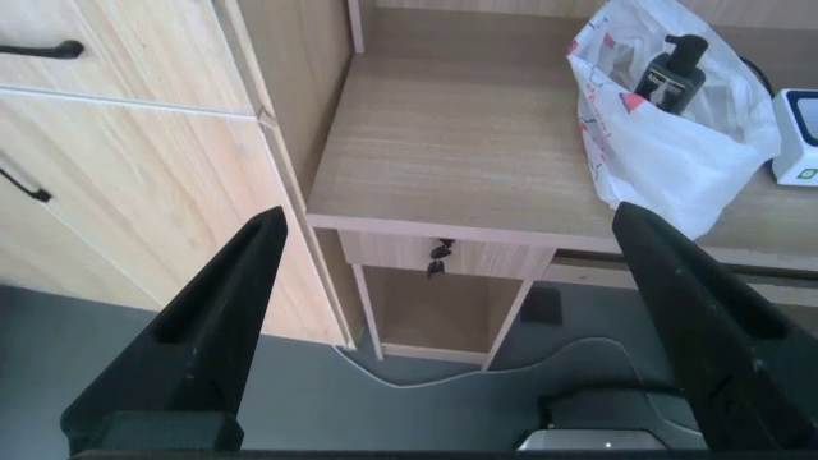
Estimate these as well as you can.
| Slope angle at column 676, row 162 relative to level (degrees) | 72 |
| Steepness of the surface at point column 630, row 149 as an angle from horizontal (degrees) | 89 |
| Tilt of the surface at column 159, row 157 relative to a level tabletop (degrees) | 90 |
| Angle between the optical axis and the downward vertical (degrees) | 34 |
